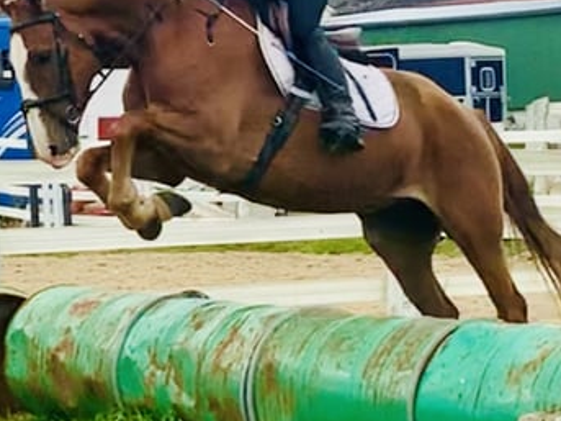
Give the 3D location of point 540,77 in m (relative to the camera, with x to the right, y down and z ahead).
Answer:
(1.20, -0.61, 8.10)

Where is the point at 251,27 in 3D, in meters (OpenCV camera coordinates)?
(-0.10, -0.59, 5.68)

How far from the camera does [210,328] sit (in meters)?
5.43

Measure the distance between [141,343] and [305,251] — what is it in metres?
3.86

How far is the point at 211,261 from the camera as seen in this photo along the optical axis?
9441mm

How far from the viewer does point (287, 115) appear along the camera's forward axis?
5.73 meters

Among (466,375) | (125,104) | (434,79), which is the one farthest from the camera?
(434,79)

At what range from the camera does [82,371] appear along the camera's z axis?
5.66 metres

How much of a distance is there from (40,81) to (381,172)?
1.24m

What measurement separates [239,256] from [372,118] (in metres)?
3.70

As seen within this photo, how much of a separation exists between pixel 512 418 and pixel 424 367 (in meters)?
0.34

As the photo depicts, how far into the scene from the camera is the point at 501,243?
246 inches

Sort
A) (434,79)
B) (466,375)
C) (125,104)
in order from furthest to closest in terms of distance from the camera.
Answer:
(434,79) → (125,104) → (466,375)

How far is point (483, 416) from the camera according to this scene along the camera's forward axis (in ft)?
15.3

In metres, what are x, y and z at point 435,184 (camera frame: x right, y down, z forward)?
(0.54, -0.09, 6.12)

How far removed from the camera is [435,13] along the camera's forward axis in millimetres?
7231

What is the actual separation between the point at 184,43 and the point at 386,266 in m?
1.38

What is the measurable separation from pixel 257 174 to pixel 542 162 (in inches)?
82.1

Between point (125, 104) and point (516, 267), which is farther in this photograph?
point (516, 267)

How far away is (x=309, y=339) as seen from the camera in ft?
16.9

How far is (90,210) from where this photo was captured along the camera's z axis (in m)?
8.19

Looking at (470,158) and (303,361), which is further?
(470,158)

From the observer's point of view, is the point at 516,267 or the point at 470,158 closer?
the point at 470,158
